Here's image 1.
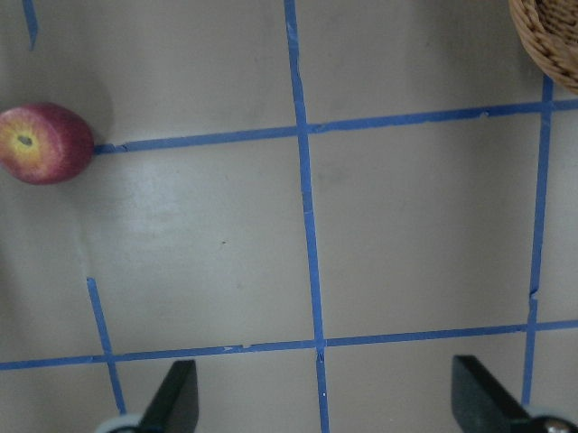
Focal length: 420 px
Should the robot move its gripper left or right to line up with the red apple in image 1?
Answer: Left.
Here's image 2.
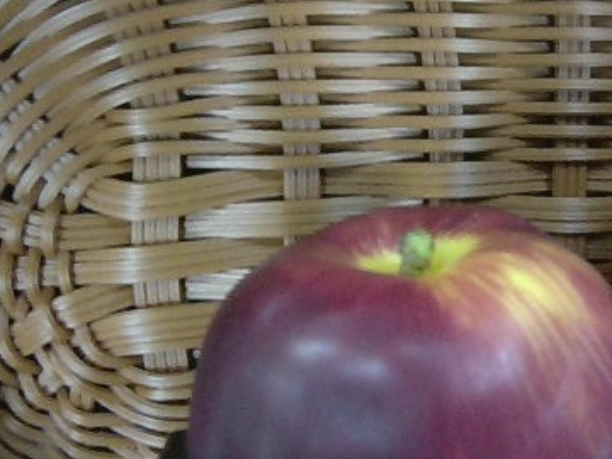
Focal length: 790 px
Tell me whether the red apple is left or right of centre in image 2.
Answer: Right.
